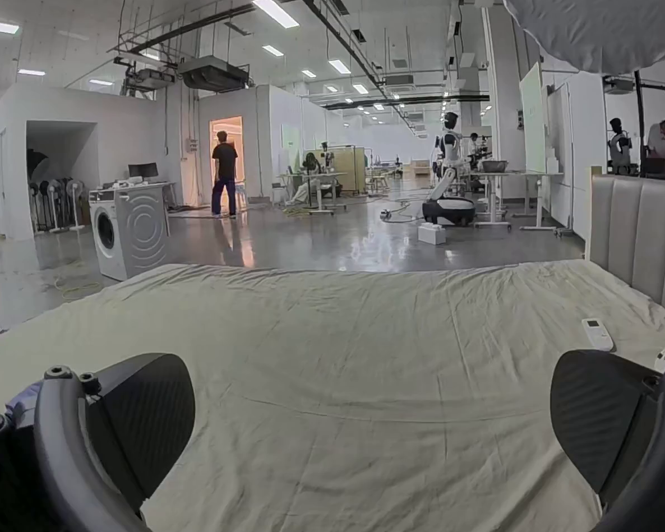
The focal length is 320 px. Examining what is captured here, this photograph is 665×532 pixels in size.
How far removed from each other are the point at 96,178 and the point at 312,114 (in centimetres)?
545.1

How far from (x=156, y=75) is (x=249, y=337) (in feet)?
26.942

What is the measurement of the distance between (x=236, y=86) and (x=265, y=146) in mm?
1766

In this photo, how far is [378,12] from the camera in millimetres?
5980

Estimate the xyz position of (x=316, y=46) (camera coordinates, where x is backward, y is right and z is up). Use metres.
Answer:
(-6.645, -0.544, 5.393)

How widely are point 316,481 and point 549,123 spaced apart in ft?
14.988

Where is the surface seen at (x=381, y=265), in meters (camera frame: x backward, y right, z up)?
(-2.869, 0.441, 0.000)

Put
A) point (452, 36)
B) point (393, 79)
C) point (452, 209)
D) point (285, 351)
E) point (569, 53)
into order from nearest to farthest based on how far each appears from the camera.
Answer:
point (285, 351) < point (569, 53) < point (452, 209) < point (452, 36) < point (393, 79)

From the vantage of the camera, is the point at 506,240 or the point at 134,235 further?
the point at 506,240

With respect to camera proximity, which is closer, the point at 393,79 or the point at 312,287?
the point at 312,287

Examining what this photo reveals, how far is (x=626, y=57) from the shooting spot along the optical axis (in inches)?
25.69

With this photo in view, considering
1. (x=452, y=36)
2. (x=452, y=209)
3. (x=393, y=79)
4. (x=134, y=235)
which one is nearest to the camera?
(x=134, y=235)

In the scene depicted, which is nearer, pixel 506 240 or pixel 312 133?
pixel 506 240

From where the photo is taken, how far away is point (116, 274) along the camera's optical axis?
2595 mm

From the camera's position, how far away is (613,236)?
0.793 meters

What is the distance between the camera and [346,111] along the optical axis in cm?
696.0

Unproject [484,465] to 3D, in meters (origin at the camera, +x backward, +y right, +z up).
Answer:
(-0.376, 0.204, -0.302)

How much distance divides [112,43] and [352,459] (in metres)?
9.129

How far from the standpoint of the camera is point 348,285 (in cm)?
112.8

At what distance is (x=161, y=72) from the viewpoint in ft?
20.255

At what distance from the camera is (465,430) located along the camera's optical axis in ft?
1.486

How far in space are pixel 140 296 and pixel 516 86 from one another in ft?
20.903

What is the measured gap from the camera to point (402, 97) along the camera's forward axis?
6.783m
